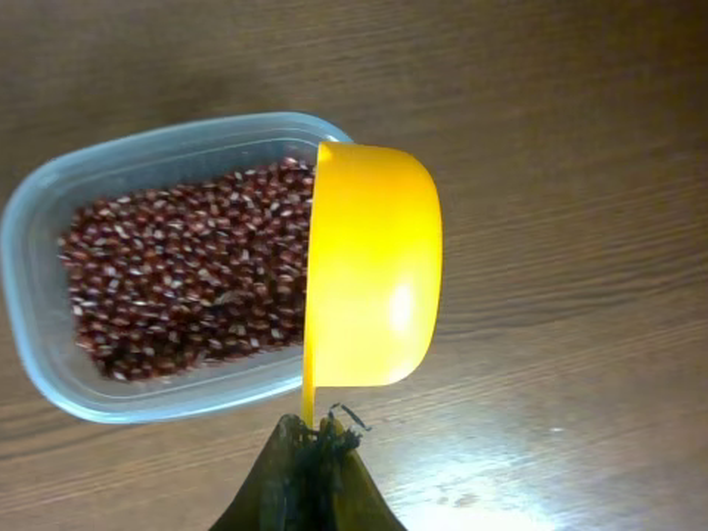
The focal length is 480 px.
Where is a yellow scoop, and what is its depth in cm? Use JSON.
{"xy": [375, 236], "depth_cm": 10.3}
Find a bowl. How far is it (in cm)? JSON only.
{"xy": [173, 155], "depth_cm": 21.0}
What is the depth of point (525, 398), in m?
0.288
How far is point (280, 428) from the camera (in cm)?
8.5
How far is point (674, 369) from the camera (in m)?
0.300
